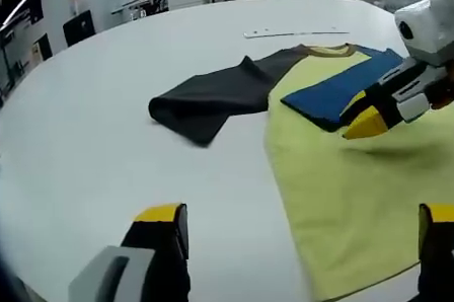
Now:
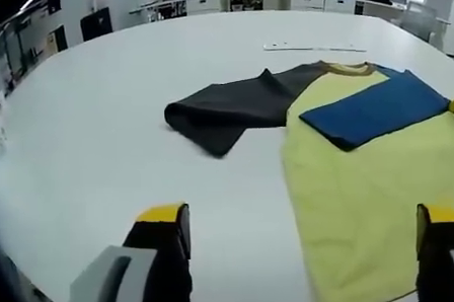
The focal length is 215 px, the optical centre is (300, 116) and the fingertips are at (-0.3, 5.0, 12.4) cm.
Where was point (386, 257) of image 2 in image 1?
[377, 236]
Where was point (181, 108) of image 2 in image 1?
[165, 102]
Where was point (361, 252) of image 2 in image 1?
[351, 232]
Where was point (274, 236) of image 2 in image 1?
[263, 222]
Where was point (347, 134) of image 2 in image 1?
[329, 114]
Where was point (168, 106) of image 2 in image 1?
[152, 101]
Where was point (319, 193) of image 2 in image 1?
[305, 174]
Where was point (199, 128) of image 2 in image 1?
[183, 119]
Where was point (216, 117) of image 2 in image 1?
[199, 107]
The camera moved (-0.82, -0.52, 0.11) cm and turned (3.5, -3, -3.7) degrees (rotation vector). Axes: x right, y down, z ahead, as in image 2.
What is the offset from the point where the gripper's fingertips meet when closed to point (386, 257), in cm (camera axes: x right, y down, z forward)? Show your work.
In image 1: (377, 236)
Lens distortion: too large to triangulate
Depth by eye ~ 15.1 cm
Right of the camera ~ 7.8 cm
Down from the camera ~ 12.8 cm
Offset = (right, down, depth) - fingertips = (7.8, 12.8, 15.1) - (-0.3, 5.0, 12.4) = (8.1, 7.8, 2.7) cm
Is that point where the fingertips would close? no
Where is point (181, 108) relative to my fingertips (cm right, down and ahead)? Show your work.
In image 1: (165, 102)
Lens distortion: too large to triangulate
Depth by eye ~ 25.7 cm
Right of the camera ~ -16.0 cm
Down from the camera ~ -1.0 cm
Offset = (right, down, depth) - fingertips = (-16.0, -1.0, 25.7) - (-0.3, 5.0, 12.4) = (-15.7, -6.0, 13.3) cm
Is that point where the fingertips would close? no
